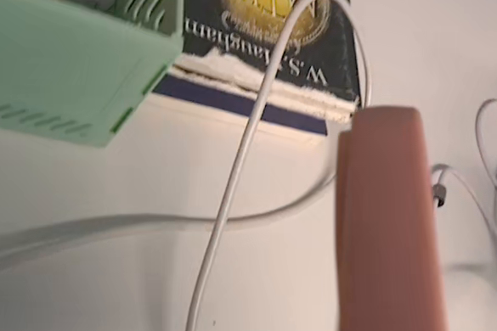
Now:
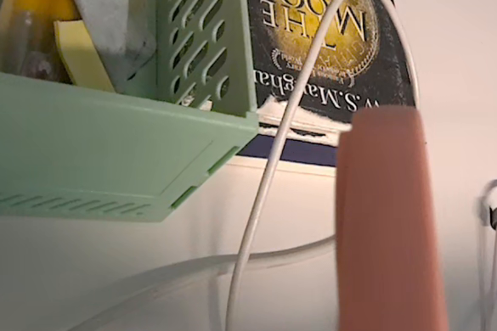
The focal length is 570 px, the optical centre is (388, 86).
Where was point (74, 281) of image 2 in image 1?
[17, 186]
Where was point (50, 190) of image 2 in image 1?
[0, 97]
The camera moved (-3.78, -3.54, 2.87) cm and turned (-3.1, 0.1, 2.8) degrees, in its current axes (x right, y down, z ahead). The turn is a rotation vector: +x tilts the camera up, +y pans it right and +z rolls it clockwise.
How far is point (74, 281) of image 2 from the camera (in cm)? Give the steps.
Match in image 1: (17, 186)
Lens distortion: small, but non-square pixels can throw off triangulation
Depth by eye ≈ 21.8 cm
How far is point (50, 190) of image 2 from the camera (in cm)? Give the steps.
Match in image 1: (0, 97)
Lens distortion: small, but non-square pixels can throw off triangulation
Depth by eye ≈ 20.2 cm
